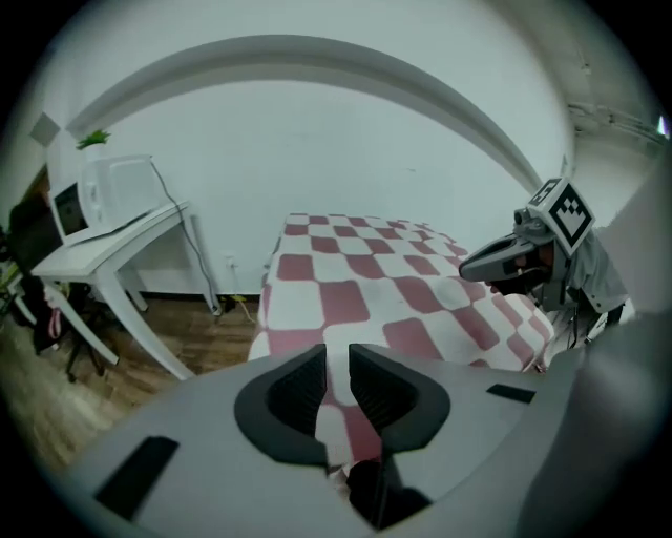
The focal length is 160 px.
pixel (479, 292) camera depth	27 centimetres
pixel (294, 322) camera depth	19 centimetres
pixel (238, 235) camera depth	79 centimetres
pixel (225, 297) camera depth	99 centimetres
